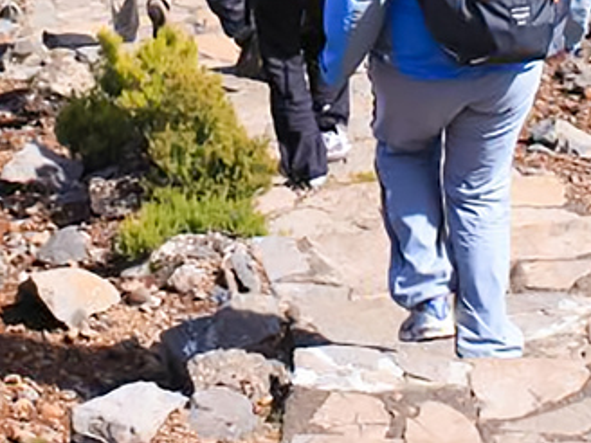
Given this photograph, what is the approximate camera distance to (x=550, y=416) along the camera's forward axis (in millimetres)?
4743

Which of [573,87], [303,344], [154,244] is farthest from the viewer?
[573,87]

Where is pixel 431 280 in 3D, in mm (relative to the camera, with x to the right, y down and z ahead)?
(370, 160, 4891)

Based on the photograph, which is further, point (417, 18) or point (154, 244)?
point (154, 244)

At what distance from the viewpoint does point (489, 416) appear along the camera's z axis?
472 centimetres

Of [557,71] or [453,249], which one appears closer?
[453,249]

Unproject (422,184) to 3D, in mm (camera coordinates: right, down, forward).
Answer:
(343, -100, 4847)

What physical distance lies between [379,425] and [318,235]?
1.73 metres

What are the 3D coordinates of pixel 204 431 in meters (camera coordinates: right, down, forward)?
(-0.25, 0.57, 4.83)

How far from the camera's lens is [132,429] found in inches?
187

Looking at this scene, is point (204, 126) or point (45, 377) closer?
point (45, 377)

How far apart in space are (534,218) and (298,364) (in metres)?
1.76

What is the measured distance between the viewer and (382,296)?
564 centimetres

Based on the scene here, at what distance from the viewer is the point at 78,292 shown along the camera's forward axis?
5775mm

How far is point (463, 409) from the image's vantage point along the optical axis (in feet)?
15.6

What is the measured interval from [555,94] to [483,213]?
4.09 metres

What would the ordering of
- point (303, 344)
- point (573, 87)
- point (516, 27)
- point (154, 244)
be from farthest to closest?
point (573, 87) > point (154, 244) > point (303, 344) > point (516, 27)

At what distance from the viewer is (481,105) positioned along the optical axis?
4.59 metres

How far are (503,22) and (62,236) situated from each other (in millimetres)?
2600

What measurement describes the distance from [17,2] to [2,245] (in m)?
3.79

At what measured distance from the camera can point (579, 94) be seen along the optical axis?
871 centimetres

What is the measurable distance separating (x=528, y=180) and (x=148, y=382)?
2.38 meters

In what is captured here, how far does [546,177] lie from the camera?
7.05 metres
